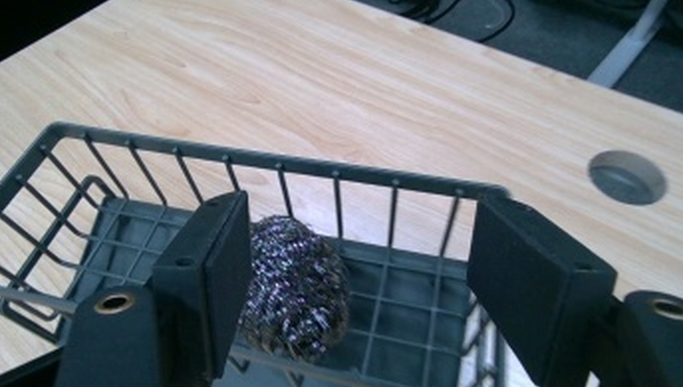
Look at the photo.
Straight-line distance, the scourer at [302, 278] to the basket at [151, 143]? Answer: 10.6 centimeters
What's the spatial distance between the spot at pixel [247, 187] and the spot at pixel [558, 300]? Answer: 26.8 centimeters
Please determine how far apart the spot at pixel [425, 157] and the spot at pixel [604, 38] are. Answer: 144.5 centimeters
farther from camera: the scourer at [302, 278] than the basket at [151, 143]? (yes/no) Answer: no
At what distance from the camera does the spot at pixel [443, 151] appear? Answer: 33.0 centimeters
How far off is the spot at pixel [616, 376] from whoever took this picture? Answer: 6.7 centimeters
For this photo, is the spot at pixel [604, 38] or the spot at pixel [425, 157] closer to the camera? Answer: the spot at pixel [425, 157]
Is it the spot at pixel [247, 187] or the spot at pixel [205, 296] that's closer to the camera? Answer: the spot at pixel [205, 296]
